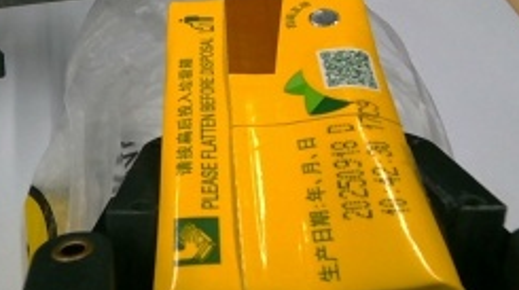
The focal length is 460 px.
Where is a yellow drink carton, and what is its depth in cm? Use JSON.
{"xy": [306, 274], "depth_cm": 6.4}
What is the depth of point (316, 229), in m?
0.068
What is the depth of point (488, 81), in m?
0.383
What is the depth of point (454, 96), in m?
0.373
